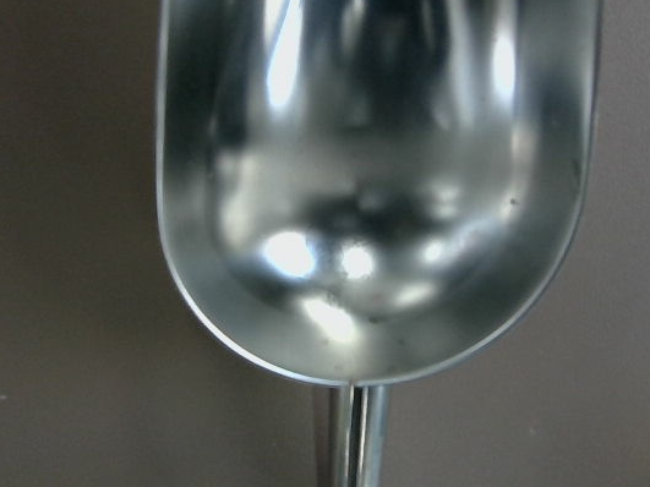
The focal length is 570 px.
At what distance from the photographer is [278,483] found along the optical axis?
0.217 meters

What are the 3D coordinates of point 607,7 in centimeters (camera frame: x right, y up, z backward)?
(7.9, 6.6, -15.9)

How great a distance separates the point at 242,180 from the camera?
14.8 cm

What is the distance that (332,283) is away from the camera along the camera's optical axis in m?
0.152

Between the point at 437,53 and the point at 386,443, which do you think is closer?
the point at 437,53

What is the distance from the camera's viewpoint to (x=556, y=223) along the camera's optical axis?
15.7cm

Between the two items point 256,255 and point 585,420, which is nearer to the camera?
point 256,255

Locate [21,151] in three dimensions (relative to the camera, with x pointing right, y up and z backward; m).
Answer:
(-0.089, 0.027, -0.164)

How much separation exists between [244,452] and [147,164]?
11.2 cm

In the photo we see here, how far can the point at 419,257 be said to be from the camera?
0.505 ft

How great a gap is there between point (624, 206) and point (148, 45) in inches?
6.01

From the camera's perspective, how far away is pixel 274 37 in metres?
0.144

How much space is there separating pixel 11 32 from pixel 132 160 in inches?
1.81

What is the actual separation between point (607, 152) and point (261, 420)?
14.6 centimetres

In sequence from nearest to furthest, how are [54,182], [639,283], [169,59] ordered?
1. [169,59]
2. [54,182]
3. [639,283]

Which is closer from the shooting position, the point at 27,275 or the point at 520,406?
the point at 27,275

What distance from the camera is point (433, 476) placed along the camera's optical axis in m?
0.220

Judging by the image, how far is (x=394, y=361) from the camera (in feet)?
0.496

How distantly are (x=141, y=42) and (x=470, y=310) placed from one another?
0.382 ft

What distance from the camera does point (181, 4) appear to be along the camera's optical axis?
0.137 meters

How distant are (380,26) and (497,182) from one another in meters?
0.052

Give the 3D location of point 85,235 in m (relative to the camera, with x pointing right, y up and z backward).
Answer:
(-0.075, 0.002, -0.175)

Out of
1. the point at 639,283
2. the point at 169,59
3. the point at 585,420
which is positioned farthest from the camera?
the point at 585,420
